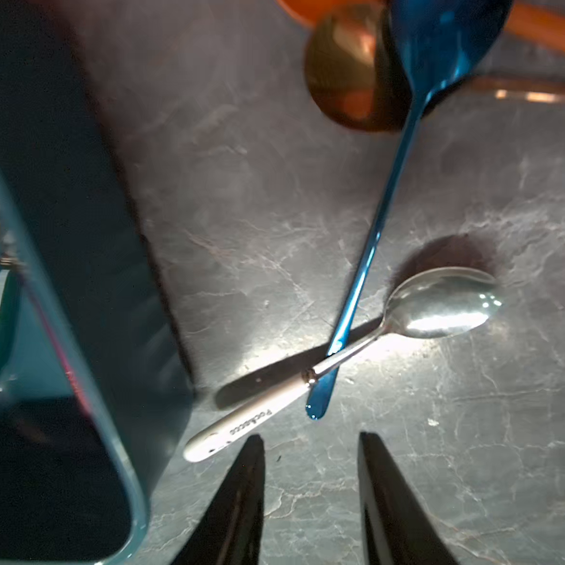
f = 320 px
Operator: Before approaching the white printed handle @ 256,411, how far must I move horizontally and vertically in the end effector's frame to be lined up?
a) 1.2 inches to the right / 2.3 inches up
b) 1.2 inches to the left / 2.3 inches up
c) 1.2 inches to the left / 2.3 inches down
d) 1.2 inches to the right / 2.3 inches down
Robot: c
